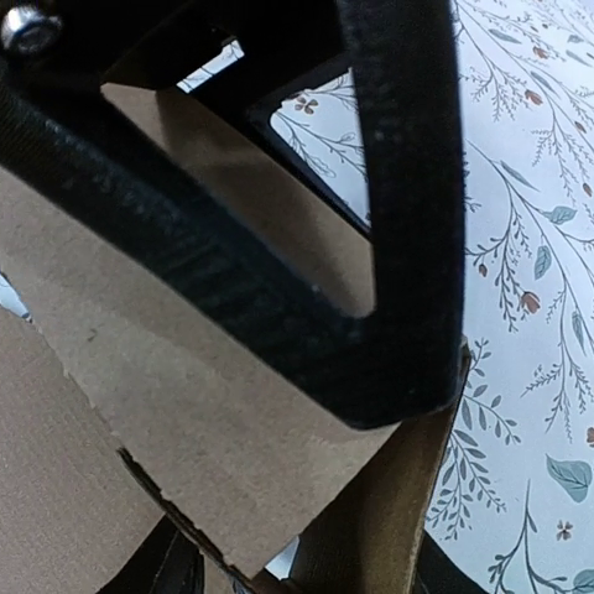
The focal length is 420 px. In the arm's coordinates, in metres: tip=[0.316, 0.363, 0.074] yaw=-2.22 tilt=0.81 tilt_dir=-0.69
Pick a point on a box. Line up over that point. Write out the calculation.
Box: pixel (35, 488)
Where the gripper would land: (285, 512)
Offset right in the image ~ -0.104 m
Offset up in the image ~ -0.006 m, after correcting for the viewing angle (in raw pixels, the point is above the landing spot)
Image right, in the arm's axes = (cos(yaw), sin(yaw)) = (cos(-2.22), sin(-2.22)) = (-0.605, -0.797)
Image up, in the arm's axes = (-sin(yaw), cos(yaw)) = (0.797, -0.605)
Move = offset right * image right + offset up * image up = -0.104 * (-0.605, -0.797) + (-0.006) * (0.797, -0.605) = (0.058, 0.087) m
Goal = tip + move = (0.316, 0.363) + (0.058, 0.087) = (0.374, 0.450) m
Length of the move = sqrt(0.058**2 + 0.087**2) = 0.105 m
Lined up before the move (within 0.02 m)? 0.105 >= 0.02, so no
